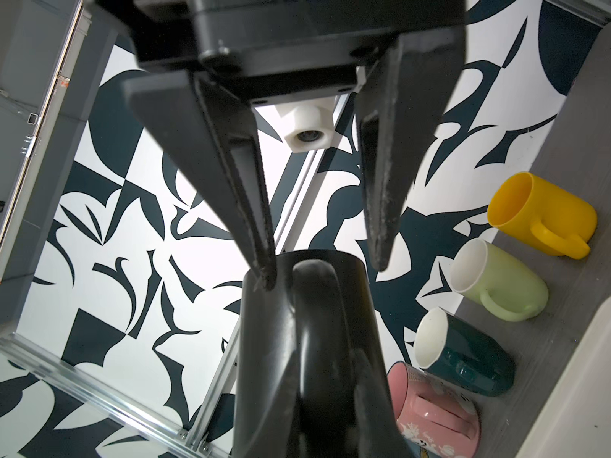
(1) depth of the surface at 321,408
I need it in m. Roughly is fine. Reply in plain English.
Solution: The surface at 321,408 is at a depth of 0.07m.
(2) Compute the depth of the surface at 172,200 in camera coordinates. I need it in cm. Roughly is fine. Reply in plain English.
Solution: The camera sees the surface at 172,200 at a depth of 64cm.
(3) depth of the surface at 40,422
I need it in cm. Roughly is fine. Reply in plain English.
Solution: Relative to the camera, the surface at 40,422 sits at a depth of 62cm.
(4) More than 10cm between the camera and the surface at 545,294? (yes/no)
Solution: Yes.
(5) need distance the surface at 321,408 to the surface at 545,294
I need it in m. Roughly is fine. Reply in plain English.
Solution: Between the surface at 321,408 and the surface at 545,294, the distance is 0.41m.
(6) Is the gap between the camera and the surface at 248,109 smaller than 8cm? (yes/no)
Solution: No.
